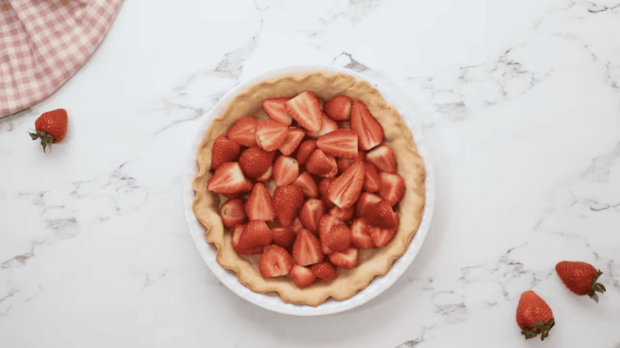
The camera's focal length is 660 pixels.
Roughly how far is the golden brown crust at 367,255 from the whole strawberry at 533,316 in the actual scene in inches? 7.4 inches.
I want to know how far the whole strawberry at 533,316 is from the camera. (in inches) 27.1 inches.
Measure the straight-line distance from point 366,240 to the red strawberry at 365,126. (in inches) 4.5 inches.
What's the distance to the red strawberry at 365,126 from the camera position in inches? 25.8 inches.
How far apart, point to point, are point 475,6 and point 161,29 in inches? 13.5 inches.
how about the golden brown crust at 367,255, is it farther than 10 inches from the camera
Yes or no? Yes.
